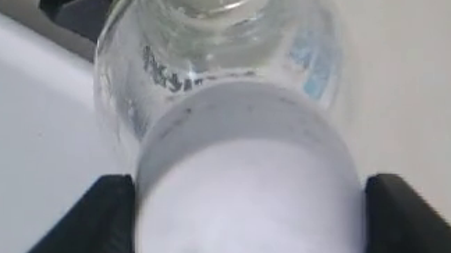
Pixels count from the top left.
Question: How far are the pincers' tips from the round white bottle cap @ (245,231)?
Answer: 0.025m from the fingertips.

